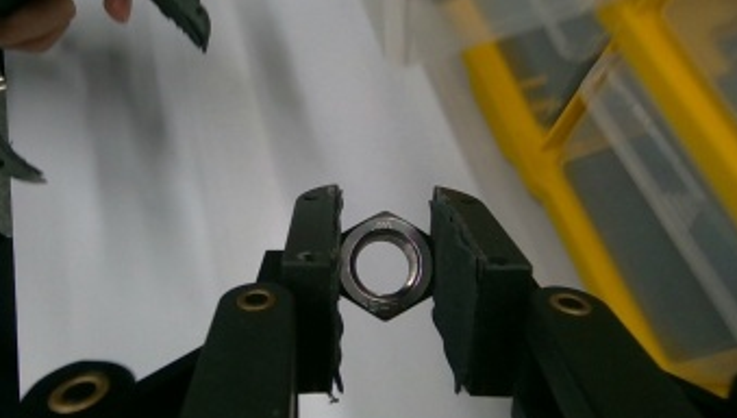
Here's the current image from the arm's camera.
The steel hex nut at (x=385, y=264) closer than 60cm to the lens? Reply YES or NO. YES
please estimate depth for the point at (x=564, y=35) 18.6cm
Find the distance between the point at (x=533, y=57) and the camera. 23.9cm
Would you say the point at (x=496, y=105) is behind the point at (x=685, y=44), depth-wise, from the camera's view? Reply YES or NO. YES
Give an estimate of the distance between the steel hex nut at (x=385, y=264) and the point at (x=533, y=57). 13.0cm
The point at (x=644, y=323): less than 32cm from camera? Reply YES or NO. YES
